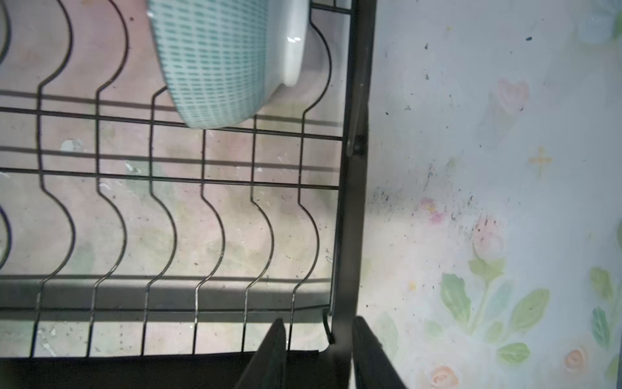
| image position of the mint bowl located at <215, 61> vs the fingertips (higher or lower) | Higher. |
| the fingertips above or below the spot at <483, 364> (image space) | Above. |
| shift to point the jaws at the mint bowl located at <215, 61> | Left 4.3 cm; up 9.6 cm. |
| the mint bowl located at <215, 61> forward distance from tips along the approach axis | 4.6 cm. |
